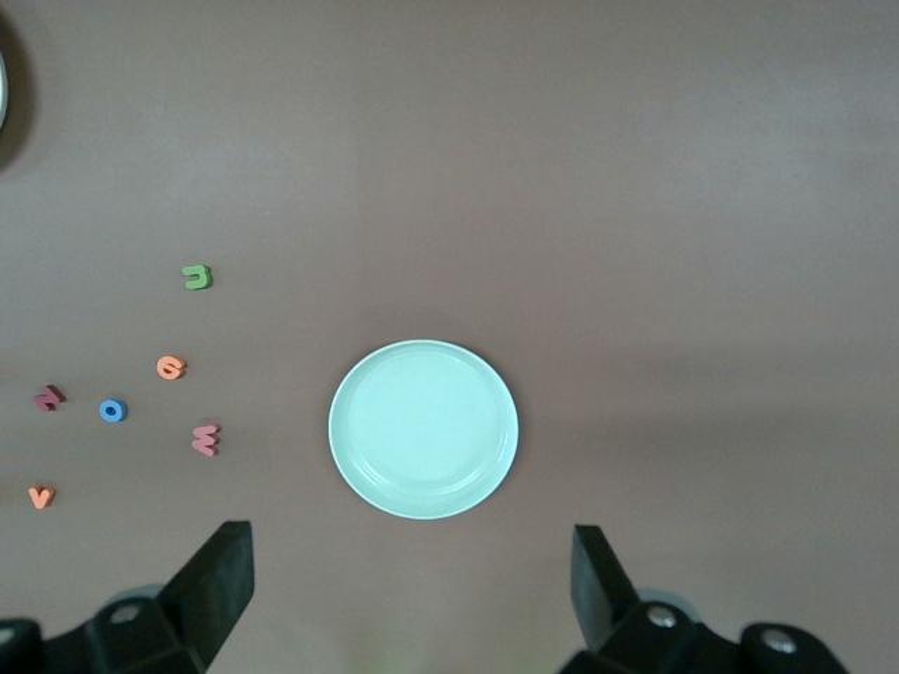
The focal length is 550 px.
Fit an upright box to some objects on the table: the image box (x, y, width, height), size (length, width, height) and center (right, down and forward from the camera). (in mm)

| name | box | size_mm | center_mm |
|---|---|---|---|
| turquoise plate | [329, 340, 189, 180] | [193, 191, 20] | [-28, 100, 583] |

